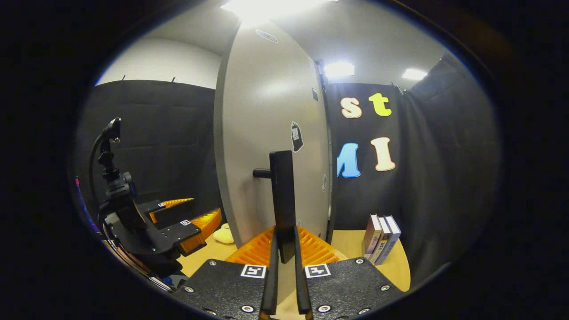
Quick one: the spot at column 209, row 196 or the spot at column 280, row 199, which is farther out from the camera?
spot at column 209, row 196
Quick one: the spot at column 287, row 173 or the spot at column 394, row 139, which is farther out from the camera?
spot at column 394, row 139
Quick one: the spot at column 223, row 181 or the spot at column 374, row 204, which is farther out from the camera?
spot at column 374, row 204
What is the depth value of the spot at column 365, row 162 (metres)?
0.861
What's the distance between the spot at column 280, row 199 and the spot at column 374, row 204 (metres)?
0.939
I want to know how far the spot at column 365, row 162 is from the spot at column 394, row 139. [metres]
0.345
